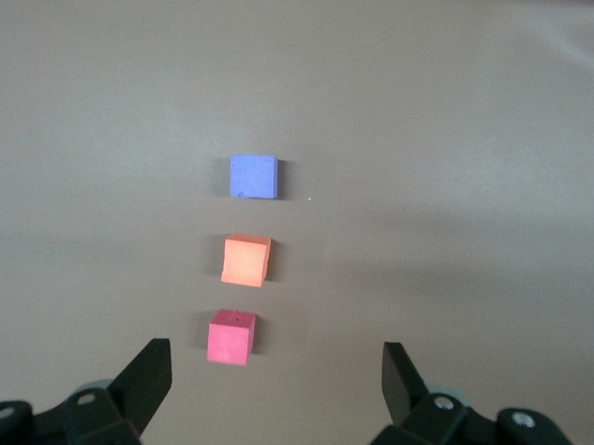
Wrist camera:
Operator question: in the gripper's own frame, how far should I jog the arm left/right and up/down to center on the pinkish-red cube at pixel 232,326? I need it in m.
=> 0.090 m left, then 0.118 m down
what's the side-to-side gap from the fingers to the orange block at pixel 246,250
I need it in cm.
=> 6.7 cm left
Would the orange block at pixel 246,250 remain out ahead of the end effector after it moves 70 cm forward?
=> no
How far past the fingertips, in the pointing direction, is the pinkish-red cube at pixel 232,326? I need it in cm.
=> 35.8 cm
